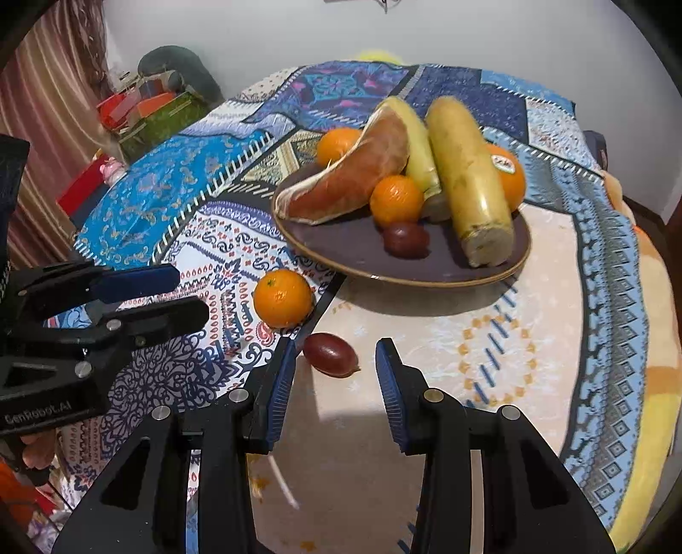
What distance is the surface at (x=311, y=178) from the camera at?
Roughly 152 millimetres.

What distance is the surface at (x=522, y=120) from the camera at?
Roughly 248 millimetres.

What distance is the surface at (x=118, y=348) from the camera at?
Roughly 74 millimetres.

What distance is the surface at (x=426, y=372) from the camera at?
Roughly 124 millimetres.

What distance is the surface at (x=276, y=262) from the camera at?
Roughly 182 millimetres.

